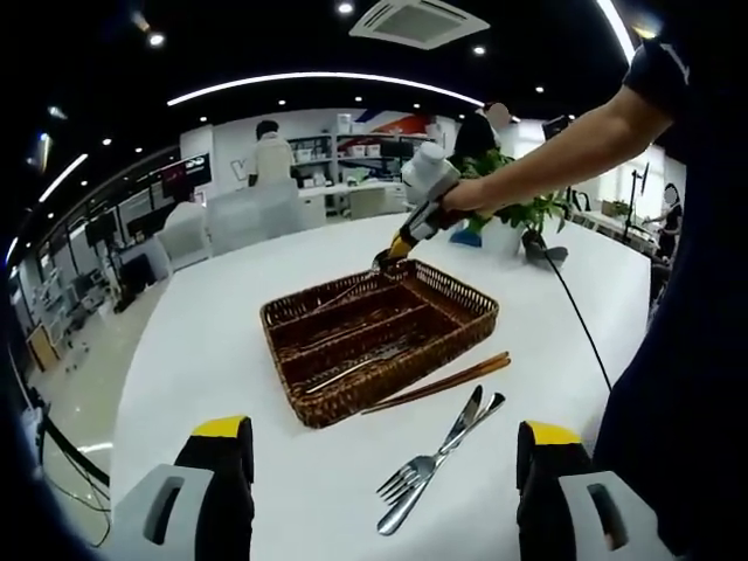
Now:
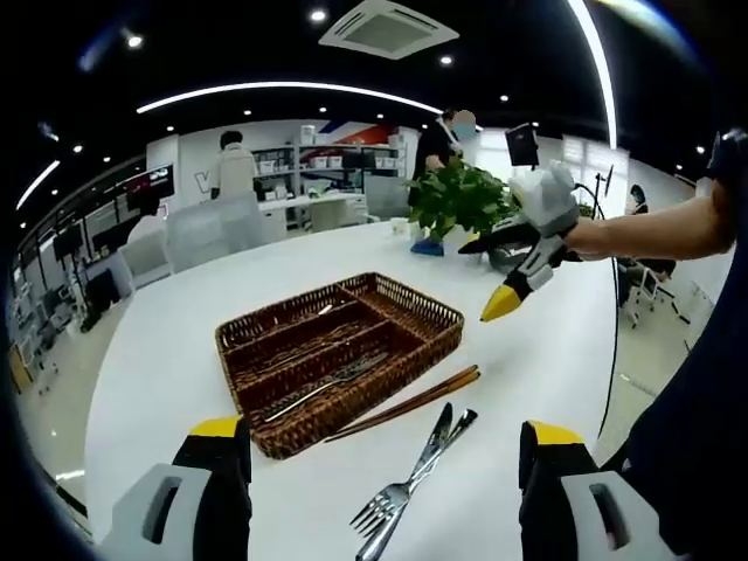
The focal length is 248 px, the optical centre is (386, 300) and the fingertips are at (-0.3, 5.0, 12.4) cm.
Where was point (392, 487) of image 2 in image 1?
[419, 459]
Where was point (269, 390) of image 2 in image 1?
[311, 364]
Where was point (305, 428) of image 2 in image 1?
[345, 399]
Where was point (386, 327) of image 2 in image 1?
[424, 311]
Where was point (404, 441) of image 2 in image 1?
[436, 417]
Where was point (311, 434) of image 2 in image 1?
[349, 405]
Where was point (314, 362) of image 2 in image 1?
[356, 340]
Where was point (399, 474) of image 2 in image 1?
[428, 447]
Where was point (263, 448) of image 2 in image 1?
[302, 416]
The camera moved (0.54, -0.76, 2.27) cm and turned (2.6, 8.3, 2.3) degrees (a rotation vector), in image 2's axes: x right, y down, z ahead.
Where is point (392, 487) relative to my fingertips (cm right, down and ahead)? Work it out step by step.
In image 1: (419, 459)
Lens distortion: too large to triangulate
Estimated depth ≈ 18.9 cm
Right of the camera ≈ 0.5 cm
Down from the camera ≈ 18.0 cm
Offset = (right, down, depth) − fingertips = (0.5, 18.0, 18.9) − (-0.3, 5.0, 12.4) = (0.8, 13.0, 6.5) cm
Is that point where the fingertips would close? no
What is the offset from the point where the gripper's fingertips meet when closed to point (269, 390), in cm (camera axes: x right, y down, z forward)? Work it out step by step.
In image 1: (311, 364)
Lens distortion: too large to triangulate
Estimated depth ≈ 27.5 cm
Right of the camera ≈ -14.9 cm
Down from the camera ≈ 11.5 cm
Offset = (right, down, depth) − fingertips = (-14.9, 11.5, 27.5) − (-0.3, 5.0, 12.4) = (-14.6, 6.5, 15.1) cm
Is that point where the fingertips would close? no
